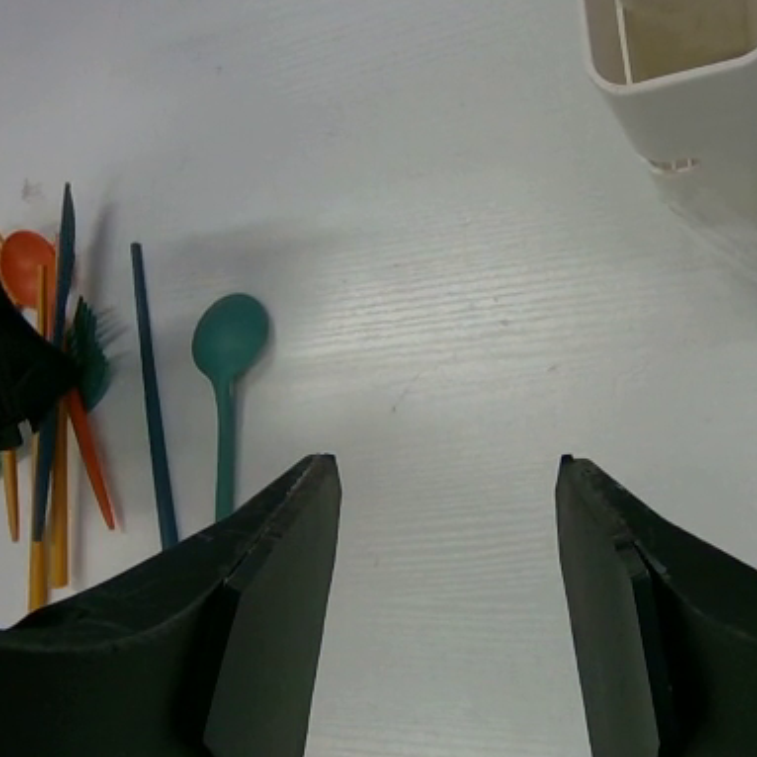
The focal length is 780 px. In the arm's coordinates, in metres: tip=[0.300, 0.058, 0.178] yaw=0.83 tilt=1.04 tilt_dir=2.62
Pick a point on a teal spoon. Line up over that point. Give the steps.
Teal spoon: pixel (234, 333)
Where the gripper would land: (606, 477)
Error right in the picture ~ -0.177 m
Error up in the picture ~ 0.071 m
Picture right, in the arm's axes = (cos(yaw), sin(yaw)) = (cos(0.83), sin(0.83)) = (0.675, 0.738)
Picture up, in the arm's axes = (-sin(yaw), cos(yaw)) = (-0.738, 0.675)
Move = error right * picture right + error up * picture up = -0.177 * (0.675, 0.738) + 0.071 * (-0.738, 0.675) = (-0.172, -0.083) m
Goal = tip + move = (0.300, 0.058) + (-0.172, -0.083) = (0.128, -0.025) m
Length of the move = sqrt((-0.172)**2 + (-0.083)**2) = 0.191 m
Lined up before moving (within 0.02 m)? 0.191 >= 0.02, so no
